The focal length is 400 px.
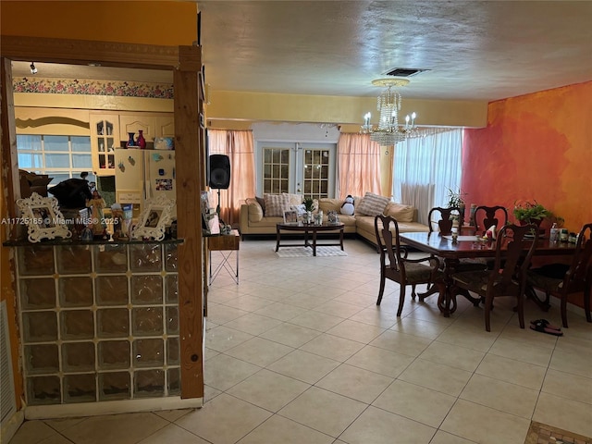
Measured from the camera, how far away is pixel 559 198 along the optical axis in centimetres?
429

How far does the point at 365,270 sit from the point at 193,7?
419cm

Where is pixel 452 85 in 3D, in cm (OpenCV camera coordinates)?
(170, -148, 437)

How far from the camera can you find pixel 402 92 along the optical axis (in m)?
4.80

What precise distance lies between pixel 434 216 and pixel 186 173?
220 inches

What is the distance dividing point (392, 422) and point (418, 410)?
0.21 meters

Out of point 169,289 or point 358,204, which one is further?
point 358,204

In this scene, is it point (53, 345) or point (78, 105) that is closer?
point (53, 345)

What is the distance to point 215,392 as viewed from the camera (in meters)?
2.52

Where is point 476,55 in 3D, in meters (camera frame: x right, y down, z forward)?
(1.41, -1.30, 3.15)

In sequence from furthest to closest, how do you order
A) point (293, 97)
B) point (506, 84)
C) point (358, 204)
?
1. point (358, 204)
2. point (293, 97)
3. point (506, 84)

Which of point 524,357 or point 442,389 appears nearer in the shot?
point 442,389

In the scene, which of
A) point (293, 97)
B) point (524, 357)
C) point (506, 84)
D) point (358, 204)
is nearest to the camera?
point (524, 357)

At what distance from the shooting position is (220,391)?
2.53 metres

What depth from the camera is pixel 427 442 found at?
2084 millimetres

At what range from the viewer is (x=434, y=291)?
4.16m

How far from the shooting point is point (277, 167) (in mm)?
8781

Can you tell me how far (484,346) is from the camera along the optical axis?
3.22 metres

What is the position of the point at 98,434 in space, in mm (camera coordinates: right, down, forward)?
(-1032, 1109, 2111)

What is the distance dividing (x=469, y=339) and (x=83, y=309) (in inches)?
114

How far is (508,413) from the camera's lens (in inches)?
92.3

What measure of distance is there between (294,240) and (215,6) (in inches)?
226

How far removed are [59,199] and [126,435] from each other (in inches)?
53.9
